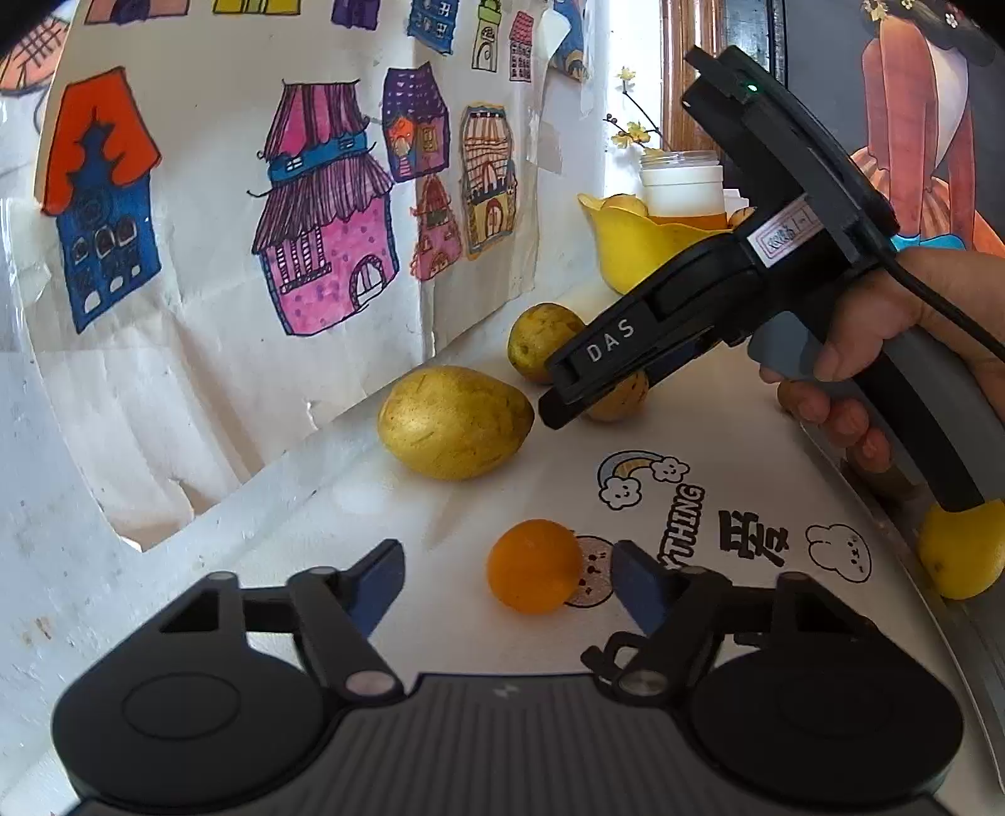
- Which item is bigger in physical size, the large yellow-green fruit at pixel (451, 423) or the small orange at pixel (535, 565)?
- the large yellow-green fruit
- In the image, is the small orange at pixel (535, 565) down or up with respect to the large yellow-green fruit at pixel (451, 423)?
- down
